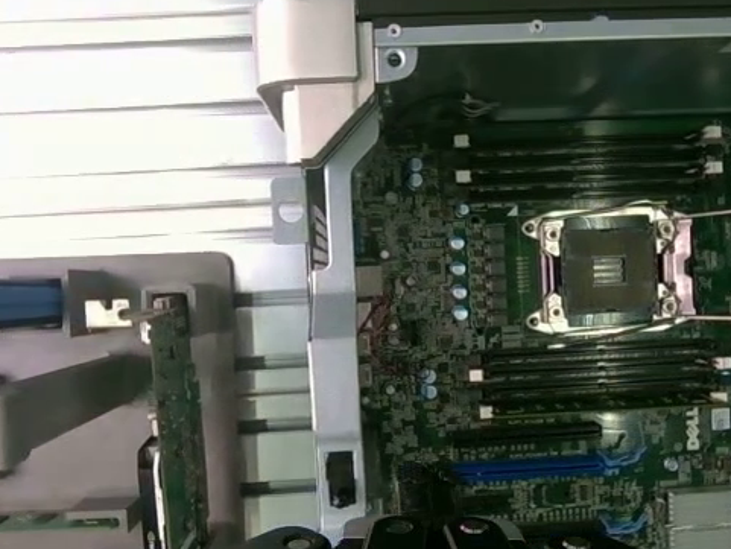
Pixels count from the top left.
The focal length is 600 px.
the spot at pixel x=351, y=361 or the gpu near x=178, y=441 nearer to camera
spot at pixel x=351, y=361

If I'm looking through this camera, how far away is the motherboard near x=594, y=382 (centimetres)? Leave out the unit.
35.1

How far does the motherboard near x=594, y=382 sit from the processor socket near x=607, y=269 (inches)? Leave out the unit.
2.7

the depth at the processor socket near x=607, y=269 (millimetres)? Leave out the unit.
352

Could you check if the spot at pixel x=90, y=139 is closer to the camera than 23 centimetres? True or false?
false

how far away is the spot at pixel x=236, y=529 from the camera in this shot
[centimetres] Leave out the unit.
37.5

